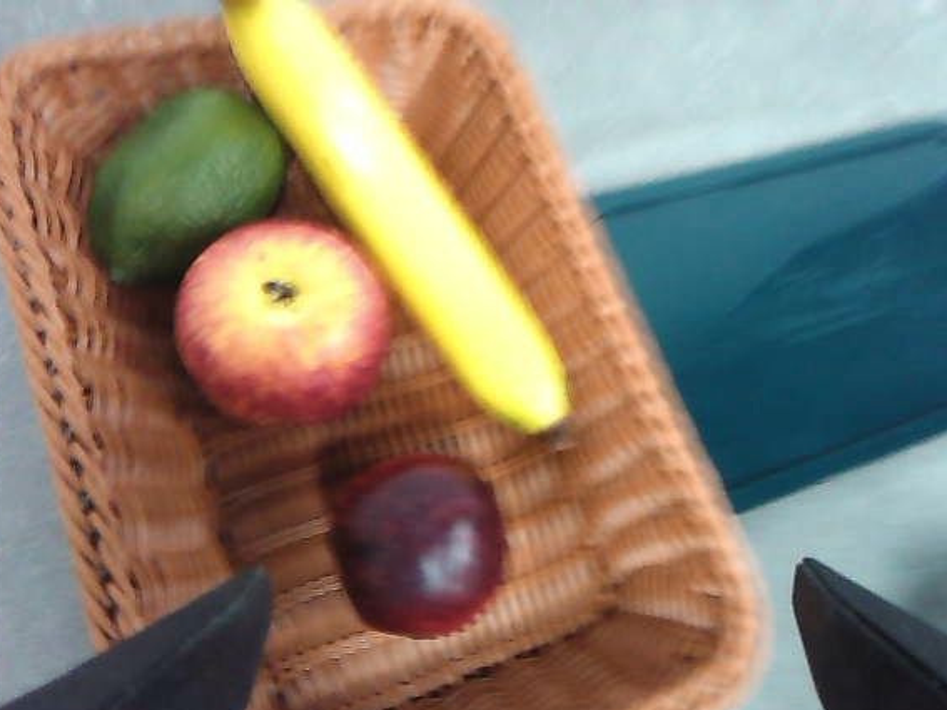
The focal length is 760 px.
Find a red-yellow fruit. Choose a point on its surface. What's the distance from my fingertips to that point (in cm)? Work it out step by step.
Where the fingertips would meet: at (541, 584), depth ≈ 12.3 cm
Red-yellow fruit: at (284, 323), depth ≈ 23.9 cm
Forward = object depth - fingertip depth = 23.9 - 12.3 = 11.6 cm
Right of the fingertips ≈ -8.0 cm
Down from the fingertips ≈ -5.4 cm
Total distance = sqrt(forward^2 + right^2 + down^2) = sqrt(11.6^2 + (-8.0)^2 + (-5.4)^2) = 15.1 cm
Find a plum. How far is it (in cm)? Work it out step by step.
Position in the image: (418, 545)
Edge pixels: (393, 460), (449, 634)
Size in the image = sqrt((449 - 393)^2 + (634 - 460)^2) = 183 px
Actual size ≈ 5.8 cm
Distance from the camera = focal length * actual size / size in the image = 760 * 5.8 / 183 = 24.1 cm
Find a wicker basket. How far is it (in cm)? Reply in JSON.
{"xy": [89, 420], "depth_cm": 23.4}
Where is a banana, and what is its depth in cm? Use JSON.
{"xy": [398, 219], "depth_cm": 28.3}
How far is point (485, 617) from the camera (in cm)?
28.8
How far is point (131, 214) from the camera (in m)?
0.26
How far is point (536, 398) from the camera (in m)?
0.28
